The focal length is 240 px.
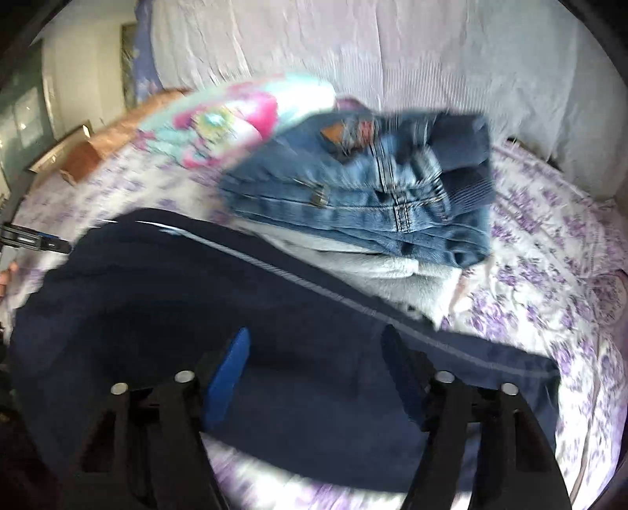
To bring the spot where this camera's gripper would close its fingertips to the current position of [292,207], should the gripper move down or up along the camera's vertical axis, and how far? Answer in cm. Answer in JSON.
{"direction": "up", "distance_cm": 8.3}

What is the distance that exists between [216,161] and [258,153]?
0.241 meters

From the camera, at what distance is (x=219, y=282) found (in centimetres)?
24.0

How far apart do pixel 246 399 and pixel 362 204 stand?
0.599ft

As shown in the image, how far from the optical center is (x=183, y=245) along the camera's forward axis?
0.874 ft

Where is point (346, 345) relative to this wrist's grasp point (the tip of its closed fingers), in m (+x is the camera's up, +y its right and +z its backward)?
(-0.033, 0.027, -0.079)

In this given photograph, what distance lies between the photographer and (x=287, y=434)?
0.165m

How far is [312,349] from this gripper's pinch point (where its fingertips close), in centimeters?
8.5

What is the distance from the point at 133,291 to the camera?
0.725 ft

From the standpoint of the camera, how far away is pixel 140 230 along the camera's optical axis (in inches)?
10.87

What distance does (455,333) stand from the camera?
0.227 m

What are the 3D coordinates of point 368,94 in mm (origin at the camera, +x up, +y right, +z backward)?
(465, 142, -519)

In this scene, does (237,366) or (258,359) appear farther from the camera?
(258,359)

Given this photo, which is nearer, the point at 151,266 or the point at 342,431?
the point at 342,431

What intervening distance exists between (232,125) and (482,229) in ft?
1.399

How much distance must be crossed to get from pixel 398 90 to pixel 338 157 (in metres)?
0.493

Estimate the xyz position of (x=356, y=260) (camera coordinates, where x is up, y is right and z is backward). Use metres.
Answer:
(0.006, 0.035, -0.204)

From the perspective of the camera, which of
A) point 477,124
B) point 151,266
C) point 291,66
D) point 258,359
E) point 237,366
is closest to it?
point 237,366

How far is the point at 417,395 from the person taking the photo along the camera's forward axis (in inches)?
2.75

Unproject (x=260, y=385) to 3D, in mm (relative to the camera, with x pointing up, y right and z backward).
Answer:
(-102, -48, -189)

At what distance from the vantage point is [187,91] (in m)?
0.649

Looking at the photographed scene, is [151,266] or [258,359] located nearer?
[258,359]

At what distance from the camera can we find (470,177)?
0.439ft

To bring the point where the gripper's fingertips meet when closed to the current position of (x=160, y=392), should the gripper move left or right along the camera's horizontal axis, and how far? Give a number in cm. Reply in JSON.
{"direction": "left", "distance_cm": 5.2}

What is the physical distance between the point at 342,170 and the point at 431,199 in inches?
2.54

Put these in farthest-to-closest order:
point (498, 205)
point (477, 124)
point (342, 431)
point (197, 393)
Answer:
point (498, 205) > point (342, 431) > point (477, 124) > point (197, 393)

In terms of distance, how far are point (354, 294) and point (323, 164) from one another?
12.5 centimetres
